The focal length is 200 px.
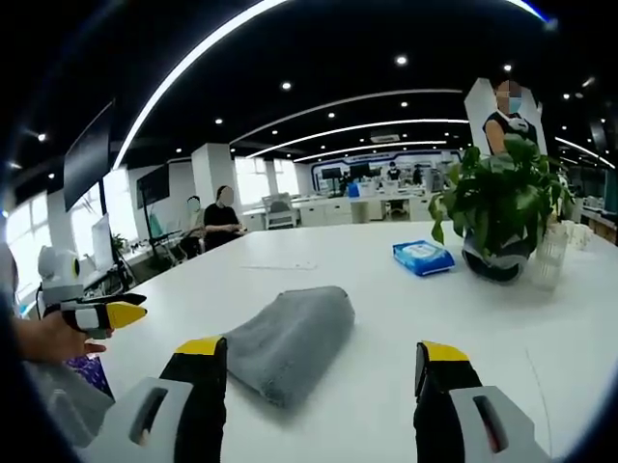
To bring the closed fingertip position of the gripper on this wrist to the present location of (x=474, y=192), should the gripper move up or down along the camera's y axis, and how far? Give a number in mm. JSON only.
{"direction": "up", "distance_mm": 173}

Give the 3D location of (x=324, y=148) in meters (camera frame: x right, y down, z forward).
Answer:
(0.214, -3.105, 5.795)

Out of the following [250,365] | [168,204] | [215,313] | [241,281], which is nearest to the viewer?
[250,365]

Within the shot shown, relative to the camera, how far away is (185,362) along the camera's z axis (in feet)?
0.225

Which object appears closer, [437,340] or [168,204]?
[437,340]

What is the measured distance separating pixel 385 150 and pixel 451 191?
19.671ft

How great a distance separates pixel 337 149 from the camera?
5749mm

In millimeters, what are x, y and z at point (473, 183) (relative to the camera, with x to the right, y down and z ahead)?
(328, -136, 323)

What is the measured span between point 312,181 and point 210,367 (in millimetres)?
6491

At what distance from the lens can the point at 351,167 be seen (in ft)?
17.984

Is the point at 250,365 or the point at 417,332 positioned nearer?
the point at 250,365

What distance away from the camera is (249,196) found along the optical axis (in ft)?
17.977

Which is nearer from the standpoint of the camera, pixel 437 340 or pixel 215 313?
pixel 437 340

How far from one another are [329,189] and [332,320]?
5782 mm

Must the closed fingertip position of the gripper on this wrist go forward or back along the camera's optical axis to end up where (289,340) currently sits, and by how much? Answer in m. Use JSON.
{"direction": "forward", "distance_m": 0.095}

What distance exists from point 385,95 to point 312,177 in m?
3.572

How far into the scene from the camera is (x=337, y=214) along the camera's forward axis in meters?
2.790

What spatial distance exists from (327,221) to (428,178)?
1829 mm

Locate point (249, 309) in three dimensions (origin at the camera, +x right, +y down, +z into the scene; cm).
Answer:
(-14.8, 13.3, 41.1)

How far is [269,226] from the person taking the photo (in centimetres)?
307.4

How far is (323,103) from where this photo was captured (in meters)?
3.343

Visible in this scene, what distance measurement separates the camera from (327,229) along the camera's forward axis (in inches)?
43.85

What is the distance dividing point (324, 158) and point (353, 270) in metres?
6.105

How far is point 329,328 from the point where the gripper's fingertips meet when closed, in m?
0.143

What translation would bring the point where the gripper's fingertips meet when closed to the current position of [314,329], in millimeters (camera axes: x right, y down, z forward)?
(-16, 48, 117)

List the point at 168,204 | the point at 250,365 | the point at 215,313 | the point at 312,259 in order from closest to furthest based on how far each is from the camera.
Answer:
1. the point at 250,365
2. the point at 215,313
3. the point at 312,259
4. the point at 168,204

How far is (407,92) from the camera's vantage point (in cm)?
277.0
